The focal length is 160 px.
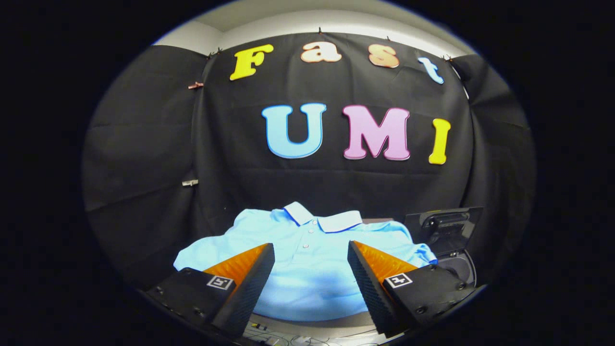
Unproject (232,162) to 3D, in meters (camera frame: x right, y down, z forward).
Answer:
(-0.448, -0.111, 0.817)

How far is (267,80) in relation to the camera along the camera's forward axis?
2.210 feet

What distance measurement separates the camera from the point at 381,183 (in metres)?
0.793

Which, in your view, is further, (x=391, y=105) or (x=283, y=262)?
(x=391, y=105)

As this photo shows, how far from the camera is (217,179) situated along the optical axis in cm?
83.8

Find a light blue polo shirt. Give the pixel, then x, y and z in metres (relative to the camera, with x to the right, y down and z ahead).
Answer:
[307,269], at (-0.005, 0.147, 0.191)

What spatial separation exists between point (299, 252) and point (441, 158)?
3.198ft

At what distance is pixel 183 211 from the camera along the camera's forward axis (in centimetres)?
69.7

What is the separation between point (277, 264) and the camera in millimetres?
199

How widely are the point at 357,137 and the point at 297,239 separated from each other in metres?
0.659

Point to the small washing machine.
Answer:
(459, 269)

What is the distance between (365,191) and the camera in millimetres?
814

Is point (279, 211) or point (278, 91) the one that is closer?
point (279, 211)

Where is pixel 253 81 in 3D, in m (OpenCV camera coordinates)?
(-0.323, -0.632, 0.676)

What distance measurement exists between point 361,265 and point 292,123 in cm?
77.1

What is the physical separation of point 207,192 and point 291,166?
56.5cm

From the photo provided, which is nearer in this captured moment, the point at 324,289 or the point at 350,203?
the point at 324,289

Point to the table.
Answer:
[312, 326]

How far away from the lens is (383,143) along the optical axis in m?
0.741

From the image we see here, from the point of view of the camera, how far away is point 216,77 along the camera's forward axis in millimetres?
664

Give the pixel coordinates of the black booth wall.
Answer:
[144,158]
